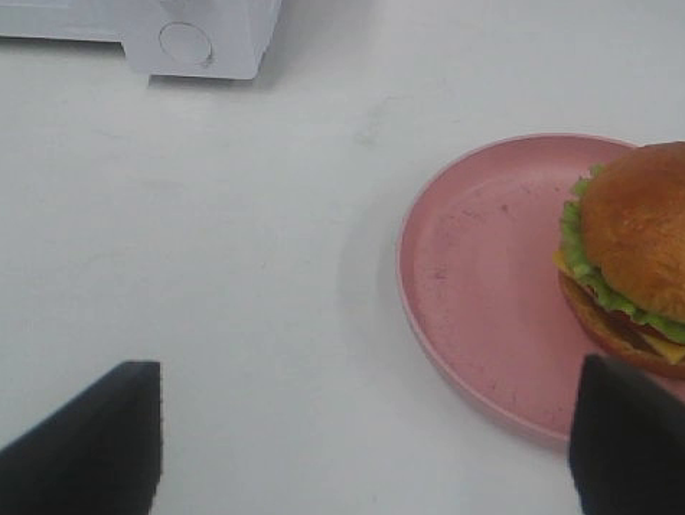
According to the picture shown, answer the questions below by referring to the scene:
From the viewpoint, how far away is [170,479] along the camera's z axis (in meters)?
0.356

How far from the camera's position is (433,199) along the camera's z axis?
431mm

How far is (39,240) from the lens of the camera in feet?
1.483

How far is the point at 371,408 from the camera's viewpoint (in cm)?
37.3

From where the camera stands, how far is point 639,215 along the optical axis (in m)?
0.327

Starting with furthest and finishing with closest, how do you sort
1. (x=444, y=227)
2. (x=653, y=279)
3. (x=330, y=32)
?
(x=330, y=32)
(x=444, y=227)
(x=653, y=279)

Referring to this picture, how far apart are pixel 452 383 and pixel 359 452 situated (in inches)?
2.23

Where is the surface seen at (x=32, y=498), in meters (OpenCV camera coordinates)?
(-0.033, 0.025, 0.079)

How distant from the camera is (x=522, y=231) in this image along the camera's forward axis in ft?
1.407

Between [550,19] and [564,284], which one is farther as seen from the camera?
[550,19]

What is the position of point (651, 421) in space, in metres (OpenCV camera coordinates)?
(0.040, 0.021, 0.094)

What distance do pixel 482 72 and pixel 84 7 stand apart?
285 mm

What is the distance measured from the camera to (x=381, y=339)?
1.305 ft

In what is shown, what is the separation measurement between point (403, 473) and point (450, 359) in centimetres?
6.3

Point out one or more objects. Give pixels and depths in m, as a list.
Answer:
- round pink plate [483,296]: 0.402 m
- tall burger [679,257]: 0.314 m
- bare white tabletop [267,266]: 0.433 m

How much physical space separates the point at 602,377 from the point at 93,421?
7.2 centimetres

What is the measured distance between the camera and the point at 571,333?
1.263ft

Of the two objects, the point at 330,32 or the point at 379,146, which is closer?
the point at 379,146
